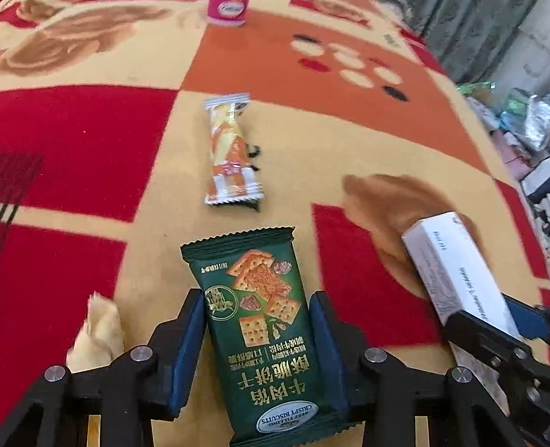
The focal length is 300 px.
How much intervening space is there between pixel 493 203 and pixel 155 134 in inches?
13.04

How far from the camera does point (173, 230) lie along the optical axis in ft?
0.510

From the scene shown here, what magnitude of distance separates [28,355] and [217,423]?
0.317 feet

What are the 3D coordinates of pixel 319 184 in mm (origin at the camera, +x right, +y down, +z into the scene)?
(30, -26, 201)

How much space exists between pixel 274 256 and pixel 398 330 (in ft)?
0.328

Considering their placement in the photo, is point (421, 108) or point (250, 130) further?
point (421, 108)

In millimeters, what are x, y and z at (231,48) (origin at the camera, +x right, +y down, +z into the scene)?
(-44, -187, 278)

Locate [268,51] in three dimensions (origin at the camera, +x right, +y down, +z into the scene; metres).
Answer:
(-0.004, -0.190, 0.292)

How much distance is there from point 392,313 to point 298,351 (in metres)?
0.088

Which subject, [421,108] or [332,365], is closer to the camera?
[332,365]

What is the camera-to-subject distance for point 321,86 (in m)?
0.274

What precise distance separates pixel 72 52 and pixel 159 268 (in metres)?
0.267

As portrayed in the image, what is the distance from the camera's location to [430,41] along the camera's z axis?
1638mm

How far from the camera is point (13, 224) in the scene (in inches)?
4.95

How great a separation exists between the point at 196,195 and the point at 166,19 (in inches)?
11.23

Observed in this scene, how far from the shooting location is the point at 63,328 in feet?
0.359

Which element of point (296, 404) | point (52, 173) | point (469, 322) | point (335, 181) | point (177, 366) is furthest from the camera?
point (335, 181)

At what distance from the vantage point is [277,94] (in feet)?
0.807

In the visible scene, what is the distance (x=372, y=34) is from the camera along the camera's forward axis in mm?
446

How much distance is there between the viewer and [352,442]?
11.6 centimetres

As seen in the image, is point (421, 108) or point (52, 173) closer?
point (52, 173)

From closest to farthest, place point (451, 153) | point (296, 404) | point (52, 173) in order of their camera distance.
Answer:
point (296, 404), point (52, 173), point (451, 153)

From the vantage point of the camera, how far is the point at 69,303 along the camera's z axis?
0.383 feet
